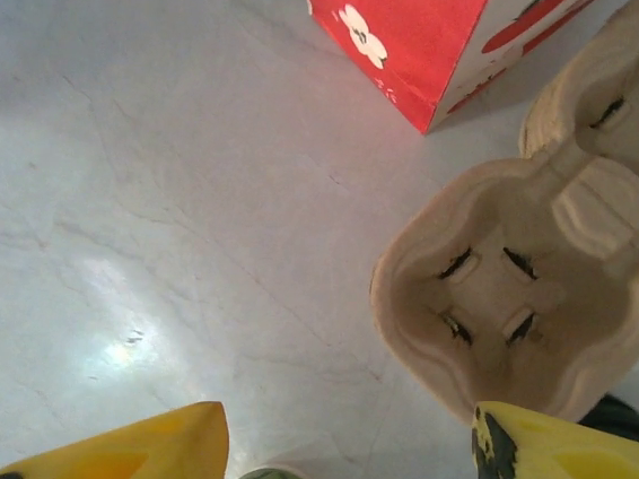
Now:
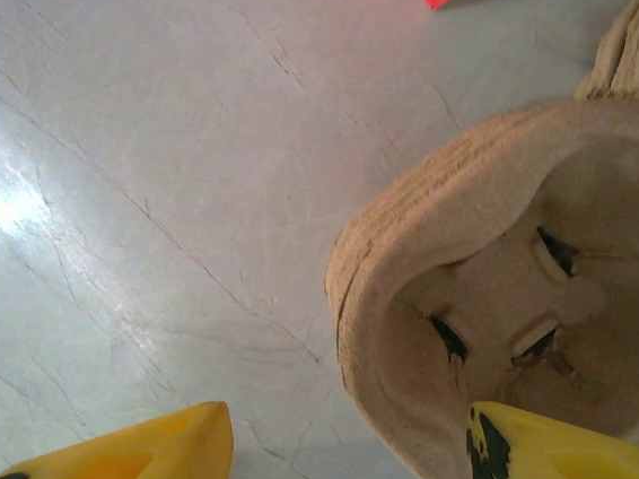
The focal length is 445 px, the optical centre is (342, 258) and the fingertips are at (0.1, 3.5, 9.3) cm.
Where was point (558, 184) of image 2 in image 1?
[502, 215]
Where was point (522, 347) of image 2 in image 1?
[509, 330]
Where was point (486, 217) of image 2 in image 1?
[441, 227]
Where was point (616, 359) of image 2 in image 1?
[569, 325]
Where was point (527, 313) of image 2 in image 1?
[509, 306]
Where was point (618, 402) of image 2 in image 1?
[568, 347]
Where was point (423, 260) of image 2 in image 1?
[409, 254]
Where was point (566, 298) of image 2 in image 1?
[535, 294]
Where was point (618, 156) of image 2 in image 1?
[520, 189]
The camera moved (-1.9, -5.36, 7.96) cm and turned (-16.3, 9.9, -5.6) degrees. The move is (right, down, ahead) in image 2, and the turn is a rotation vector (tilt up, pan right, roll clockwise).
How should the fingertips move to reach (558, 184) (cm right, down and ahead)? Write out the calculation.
In image 1: (502, 215)
Lens distortion: small
With the camera's turn undone = (502, 215) rotated by (16.3, -9.9, 5.6) degrees = (436, 98)
Shift in x = 436 - 558 = -122 px
Pixels from centre = 436 - 342 = 94 px
Depth = (focal length * move right - pixels from centre * move ahead) / shift = (445 * (-1.9) - 94 * 7.96) / (-122) = (-845.5 - 748.24) / (-122) = -1593.74 / (-122) = 13.1 cm
Right of the camera = (x - centre x) * depth / focal length = (558 - 342) * 13.1 / 445 = 6.4 cm
Down from the camera = (y - centre y) * depth / focal length = (184 - 258) * 13.1 / 445 = -2.2 cm
From the fingertips = (right, down, depth) - fingertips = (6.4, -2.2, 13.1) - (0.1, 3.5, 9.3) = (6.3, -5.7, 3.8) cm
Between the fingers? no
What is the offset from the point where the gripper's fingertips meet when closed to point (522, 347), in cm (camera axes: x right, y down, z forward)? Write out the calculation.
In image 1: (509, 330)
Lens distortion: small
With the camera's turn undone = (509, 330) rotated by (16.3, -9.9, 5.6) degrees = (423, 213)
Shift in y = 213 - 347 = -134 px
Pixels from centre = 213 - 258 = -45 px
Depth = (focal length * move down - pixels from centre * move ahead) / shift = (445 * (-5.36) - (-45) * 7.96) / (-134) = (-2385.2 - (-358.2)) / (-134) = -2027 / (-134) = 15.1 cm
Right of the camera = (x - centre x) * depth / focal length = (522 - 342) * 15.1 / 445 = 6.1 cm
Down from the camera = (y - centre y) * depth / focal length = (347 - 258) * 15.1 / 445 = 3.0 cm
From the fingertips = (right, down, depth) - fingertips = (6.1, 3.0, 15.1) - (0.1, 3.5, 9.3) = (6.0, -0.5, 5.8) cm
Between the fingers? no
